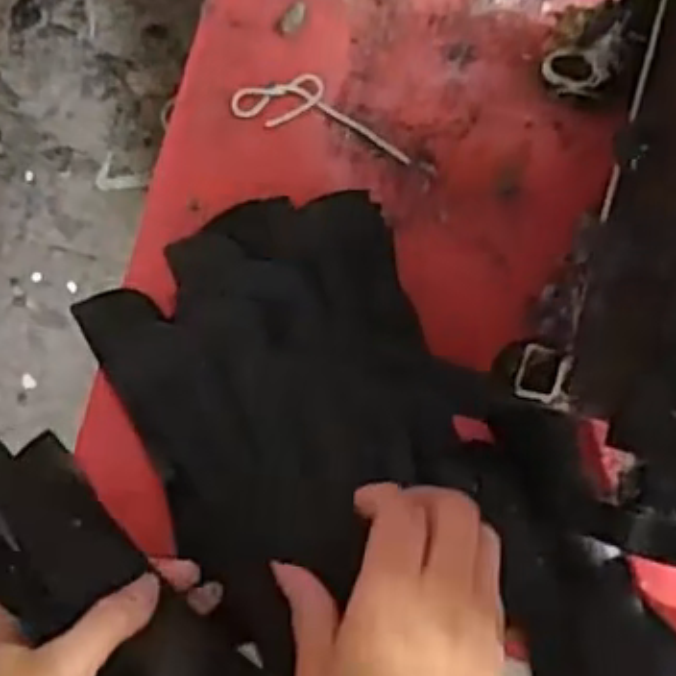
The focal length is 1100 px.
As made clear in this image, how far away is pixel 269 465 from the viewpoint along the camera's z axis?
0.469m

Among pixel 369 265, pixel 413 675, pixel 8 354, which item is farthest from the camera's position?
pixel 8 354

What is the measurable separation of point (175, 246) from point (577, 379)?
0.593ft

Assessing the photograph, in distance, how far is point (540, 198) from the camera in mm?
513

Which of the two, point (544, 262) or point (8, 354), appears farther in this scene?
point (8, 354)

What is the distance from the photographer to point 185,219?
48.5 centimetres

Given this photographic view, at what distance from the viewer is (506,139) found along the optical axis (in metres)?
0.510

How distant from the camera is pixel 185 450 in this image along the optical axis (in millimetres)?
481

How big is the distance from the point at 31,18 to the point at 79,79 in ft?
0.267

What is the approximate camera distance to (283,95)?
48.7 cm

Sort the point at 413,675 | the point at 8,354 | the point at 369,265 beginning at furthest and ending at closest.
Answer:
the point at 8,354
the point at 369,265
the point at 413,675

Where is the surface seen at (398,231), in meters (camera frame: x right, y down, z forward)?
(0.027, -0.048, 0.504)

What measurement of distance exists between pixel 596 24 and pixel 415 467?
0.701ft

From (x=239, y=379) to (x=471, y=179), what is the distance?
0.470 feet

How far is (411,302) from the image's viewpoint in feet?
1.657

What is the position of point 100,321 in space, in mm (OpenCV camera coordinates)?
(-105, -7, 482)

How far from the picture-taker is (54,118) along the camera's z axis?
116.5 centimetres

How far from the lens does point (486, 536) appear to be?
1.447ft

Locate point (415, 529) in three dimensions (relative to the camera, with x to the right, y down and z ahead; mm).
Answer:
(29, 72, 419)

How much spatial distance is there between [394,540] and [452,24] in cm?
23.9

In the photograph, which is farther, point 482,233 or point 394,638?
point 482,233

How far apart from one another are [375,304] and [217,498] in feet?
0.356

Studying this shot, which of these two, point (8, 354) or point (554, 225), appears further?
point (8, 354)
